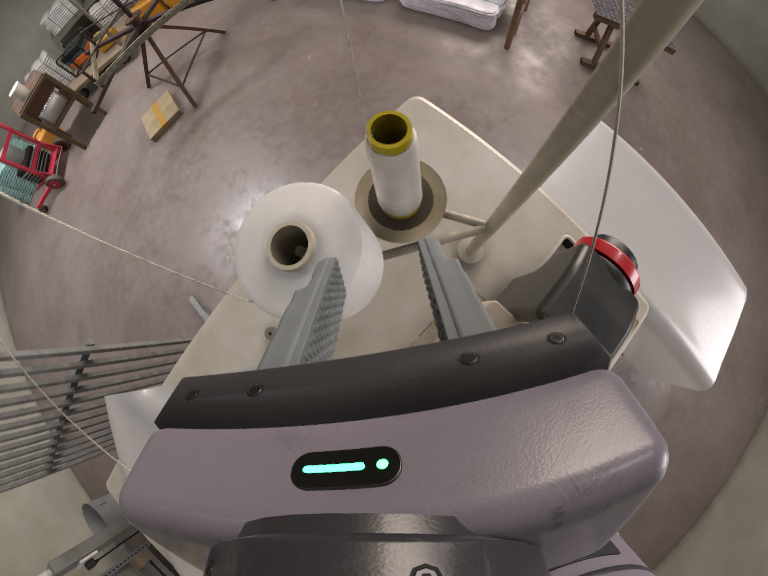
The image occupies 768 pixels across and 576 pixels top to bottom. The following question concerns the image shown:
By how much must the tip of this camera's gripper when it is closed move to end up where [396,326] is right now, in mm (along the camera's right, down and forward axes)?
(20, 69, 300)

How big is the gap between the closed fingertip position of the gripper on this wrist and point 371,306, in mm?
309

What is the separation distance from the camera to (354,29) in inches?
53.89

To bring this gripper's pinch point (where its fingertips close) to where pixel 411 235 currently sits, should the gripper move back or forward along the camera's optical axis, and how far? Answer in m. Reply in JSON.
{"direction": "forward", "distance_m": 0.143}

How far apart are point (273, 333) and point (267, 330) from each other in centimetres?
1.2

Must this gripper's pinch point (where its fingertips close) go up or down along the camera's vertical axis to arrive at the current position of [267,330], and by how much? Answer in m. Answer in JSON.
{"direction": "down", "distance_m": 0.079}

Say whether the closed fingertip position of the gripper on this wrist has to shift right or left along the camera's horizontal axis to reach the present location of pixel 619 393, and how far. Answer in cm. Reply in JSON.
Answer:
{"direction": "right", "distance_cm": 4.4}

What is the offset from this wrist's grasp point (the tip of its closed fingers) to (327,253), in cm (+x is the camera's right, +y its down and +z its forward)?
(-3.6, -1.2, 3.3)

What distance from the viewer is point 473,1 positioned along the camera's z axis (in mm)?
1186

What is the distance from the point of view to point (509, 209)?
0.818 feet

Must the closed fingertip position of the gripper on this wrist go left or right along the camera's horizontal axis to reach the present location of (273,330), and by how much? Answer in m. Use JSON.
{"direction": "left", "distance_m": 0.173}

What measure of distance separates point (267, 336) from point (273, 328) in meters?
0.02

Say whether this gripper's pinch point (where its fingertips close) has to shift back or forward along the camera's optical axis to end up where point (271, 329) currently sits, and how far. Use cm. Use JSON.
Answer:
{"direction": "forward", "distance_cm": 31.0}

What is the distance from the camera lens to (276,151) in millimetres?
1349

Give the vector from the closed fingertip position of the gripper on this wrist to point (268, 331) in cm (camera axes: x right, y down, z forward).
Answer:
(-18.2, 8.1, 31.1)

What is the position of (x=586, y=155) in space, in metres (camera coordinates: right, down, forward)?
(0.524, -0.343, 0.689)

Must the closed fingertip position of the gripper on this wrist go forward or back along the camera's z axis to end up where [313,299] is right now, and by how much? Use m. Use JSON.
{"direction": "back", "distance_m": 0.048}

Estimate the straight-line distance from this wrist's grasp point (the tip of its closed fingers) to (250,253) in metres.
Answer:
0.10

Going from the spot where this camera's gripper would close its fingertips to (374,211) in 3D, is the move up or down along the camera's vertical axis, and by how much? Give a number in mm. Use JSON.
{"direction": "up", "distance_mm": 68}
